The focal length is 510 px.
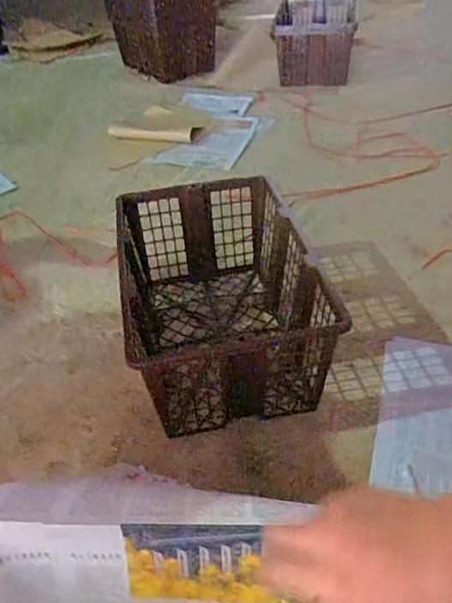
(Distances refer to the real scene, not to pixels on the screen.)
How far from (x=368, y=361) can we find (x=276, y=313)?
19.4cm

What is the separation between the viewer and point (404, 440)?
30.30 inches

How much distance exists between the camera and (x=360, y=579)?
1.061 ft

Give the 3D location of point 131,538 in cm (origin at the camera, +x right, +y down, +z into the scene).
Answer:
(-9.0, 22.4, 48.6)

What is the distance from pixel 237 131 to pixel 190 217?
0.610 meters

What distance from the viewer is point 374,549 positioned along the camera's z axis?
1.081 ft

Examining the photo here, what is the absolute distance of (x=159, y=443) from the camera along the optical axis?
2.628 ft

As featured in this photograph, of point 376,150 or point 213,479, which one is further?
point 376,150

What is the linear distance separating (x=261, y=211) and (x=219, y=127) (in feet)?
1.921

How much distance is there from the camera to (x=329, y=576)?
0.329 meters

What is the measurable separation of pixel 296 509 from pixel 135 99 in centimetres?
142.1

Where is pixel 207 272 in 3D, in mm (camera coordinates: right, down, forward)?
(-39, -62, 1077)

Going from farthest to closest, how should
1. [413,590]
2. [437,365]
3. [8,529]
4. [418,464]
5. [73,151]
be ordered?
[73,151] → [437,365] → [418,464] → [8,529] → [413,590]

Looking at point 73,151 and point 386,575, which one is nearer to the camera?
point 386,575

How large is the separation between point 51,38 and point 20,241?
159.2cm

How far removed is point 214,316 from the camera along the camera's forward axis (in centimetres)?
102.0

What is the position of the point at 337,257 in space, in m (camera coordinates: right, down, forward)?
(0.237, -0.094, 1.102)

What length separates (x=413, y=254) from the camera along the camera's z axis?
1128 mm

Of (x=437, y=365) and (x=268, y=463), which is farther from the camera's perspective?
(x=437, y=365)

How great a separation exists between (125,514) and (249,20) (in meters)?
1.825

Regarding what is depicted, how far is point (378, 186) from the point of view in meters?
1.417

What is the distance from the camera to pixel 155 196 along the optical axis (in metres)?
0.976

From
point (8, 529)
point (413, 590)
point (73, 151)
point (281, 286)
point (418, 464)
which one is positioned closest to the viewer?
point (413, 590)
